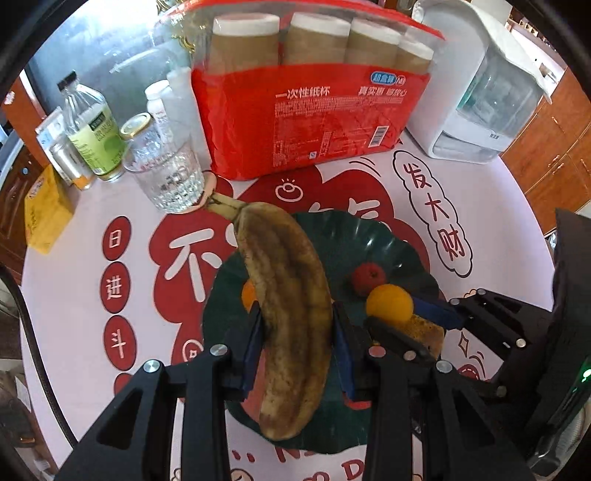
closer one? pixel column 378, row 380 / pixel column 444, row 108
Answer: pixel column 378, row 380
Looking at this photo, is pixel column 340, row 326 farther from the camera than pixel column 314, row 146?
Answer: no
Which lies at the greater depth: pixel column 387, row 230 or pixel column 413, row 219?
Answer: pixel column 413, row 219
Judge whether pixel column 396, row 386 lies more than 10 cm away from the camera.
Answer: no
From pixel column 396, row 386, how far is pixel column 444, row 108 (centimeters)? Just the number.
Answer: 35.5
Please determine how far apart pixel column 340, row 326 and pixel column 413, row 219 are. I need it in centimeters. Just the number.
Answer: 23.8
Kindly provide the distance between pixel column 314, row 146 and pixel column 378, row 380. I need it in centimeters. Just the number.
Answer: 25.0
